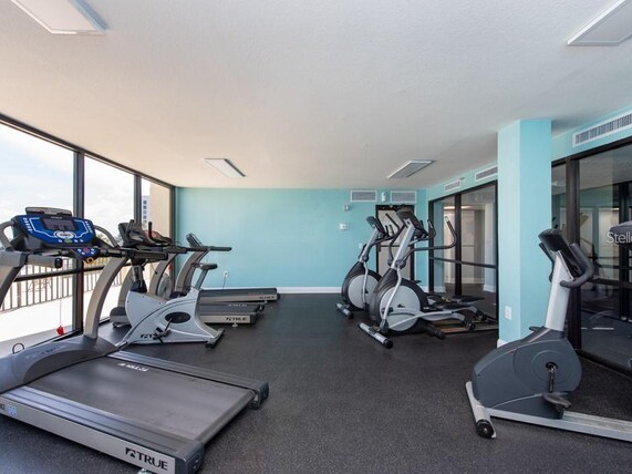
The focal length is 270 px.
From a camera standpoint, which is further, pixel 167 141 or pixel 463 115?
pixel 167 141

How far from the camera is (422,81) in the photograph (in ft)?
6.68

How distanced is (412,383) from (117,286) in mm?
5645

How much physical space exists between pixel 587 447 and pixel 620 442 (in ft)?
0.80

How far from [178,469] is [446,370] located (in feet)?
7.63

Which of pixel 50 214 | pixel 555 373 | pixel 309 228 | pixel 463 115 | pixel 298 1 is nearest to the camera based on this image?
pixel 298 1

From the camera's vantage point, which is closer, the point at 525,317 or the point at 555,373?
the point at 555,373

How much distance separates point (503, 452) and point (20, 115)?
15.8 feet

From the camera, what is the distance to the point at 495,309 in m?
4.48

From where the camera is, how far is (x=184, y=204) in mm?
6138

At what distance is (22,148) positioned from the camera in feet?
9.75

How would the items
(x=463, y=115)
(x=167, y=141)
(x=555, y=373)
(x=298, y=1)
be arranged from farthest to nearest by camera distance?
(x=167, y=141), (x=463, y=115), (x=555, y=373), (x=298, y=1)

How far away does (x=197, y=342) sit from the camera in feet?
11.0

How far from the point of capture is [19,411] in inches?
68.9

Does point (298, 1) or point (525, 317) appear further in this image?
point (525, 317)

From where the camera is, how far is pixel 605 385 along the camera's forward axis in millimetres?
2282

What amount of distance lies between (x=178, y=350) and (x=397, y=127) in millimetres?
3500

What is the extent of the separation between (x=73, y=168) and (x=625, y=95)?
594 cm

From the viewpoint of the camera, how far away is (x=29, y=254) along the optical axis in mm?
1958

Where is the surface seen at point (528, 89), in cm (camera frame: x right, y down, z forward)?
(170, -118, 213)

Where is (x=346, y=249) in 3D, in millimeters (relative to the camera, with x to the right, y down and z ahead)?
(728, 297, 6284)

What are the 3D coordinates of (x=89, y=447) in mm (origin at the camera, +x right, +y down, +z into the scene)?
(-1374, 1278, 1641)

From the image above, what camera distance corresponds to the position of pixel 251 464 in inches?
60.0
